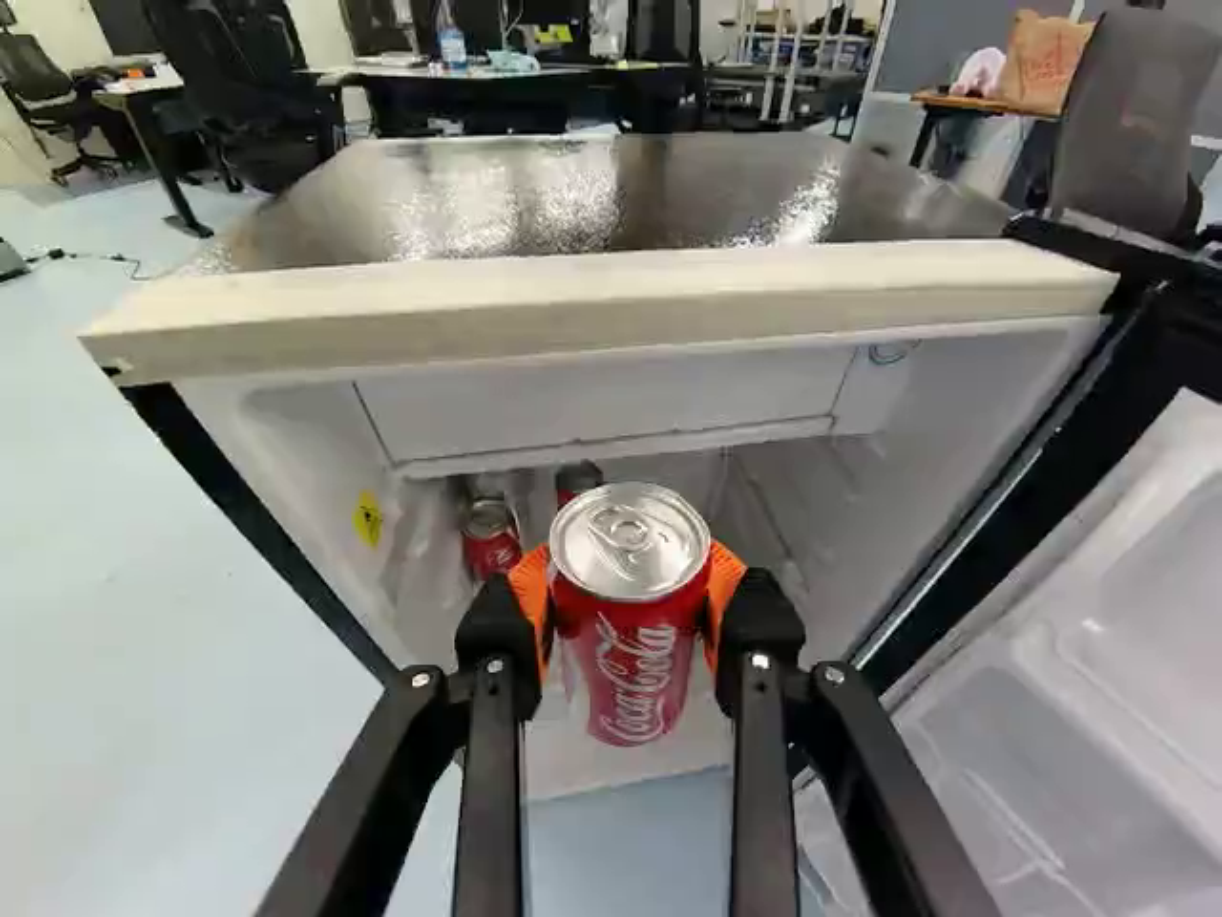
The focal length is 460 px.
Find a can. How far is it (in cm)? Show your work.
Position in the image: (631, 543)
Opposite edges: (556, 615), (699, 615)
Apparent size = 699 - 556 = 143 px
Real size: about 5.1 cm
Distance from the camera = focal length * real size / apparent size = 460 * 5.1 / 143 = 16.4 cm
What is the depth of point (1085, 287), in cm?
20.6
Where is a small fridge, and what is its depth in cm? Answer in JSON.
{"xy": [957, 434], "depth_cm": 30.1}
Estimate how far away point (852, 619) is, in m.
0.446
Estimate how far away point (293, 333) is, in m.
0.164
